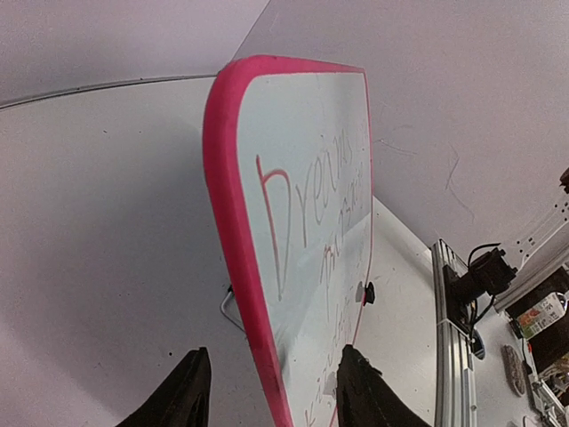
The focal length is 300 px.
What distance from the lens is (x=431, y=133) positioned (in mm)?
648

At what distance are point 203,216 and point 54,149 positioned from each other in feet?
0.654

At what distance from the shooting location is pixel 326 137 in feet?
0.466

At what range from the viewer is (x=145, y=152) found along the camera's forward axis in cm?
36.9

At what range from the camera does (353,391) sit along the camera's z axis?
0.071 m

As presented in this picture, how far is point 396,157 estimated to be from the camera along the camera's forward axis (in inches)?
27.61

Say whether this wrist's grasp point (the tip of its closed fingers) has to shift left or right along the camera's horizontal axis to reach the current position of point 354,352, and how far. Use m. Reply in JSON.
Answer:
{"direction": "right", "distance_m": 0.024}

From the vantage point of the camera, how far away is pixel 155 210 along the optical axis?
12.47 inches

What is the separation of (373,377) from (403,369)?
36.3 centimetres

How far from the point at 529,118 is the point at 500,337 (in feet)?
1.848

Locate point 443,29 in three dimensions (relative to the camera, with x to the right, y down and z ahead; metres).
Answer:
(0.382, -0.409, 0.540)

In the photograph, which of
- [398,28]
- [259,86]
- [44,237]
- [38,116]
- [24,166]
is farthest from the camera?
[398,28]

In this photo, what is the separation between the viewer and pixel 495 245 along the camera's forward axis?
2.212 feet

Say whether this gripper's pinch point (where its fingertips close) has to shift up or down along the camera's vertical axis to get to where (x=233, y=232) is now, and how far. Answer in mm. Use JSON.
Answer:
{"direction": "up", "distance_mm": 46}

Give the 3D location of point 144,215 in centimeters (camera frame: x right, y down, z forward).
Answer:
(-14.1, 0.8, 30.2)

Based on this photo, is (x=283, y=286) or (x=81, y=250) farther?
(x=81, y=250)

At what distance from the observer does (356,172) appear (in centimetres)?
24.9

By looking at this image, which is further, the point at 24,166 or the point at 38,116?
the point at 38,116

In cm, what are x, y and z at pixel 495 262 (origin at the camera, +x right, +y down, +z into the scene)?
(43.3, 10.8, 48.6)

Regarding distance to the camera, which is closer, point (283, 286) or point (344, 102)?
point (283, 286)

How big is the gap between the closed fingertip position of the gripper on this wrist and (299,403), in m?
0.043

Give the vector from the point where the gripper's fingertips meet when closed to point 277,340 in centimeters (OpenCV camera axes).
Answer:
(0.0, -1.0, -0.4)

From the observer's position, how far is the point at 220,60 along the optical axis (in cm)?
71.6

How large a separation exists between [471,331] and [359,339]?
0.340 metres

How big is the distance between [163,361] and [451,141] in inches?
28.43

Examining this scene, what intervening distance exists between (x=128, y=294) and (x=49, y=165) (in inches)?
6.81

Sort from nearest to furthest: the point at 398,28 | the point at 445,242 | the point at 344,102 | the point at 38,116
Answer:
the point at 344,102
the point at 38,116
the point at 398,28
the point at 445,242
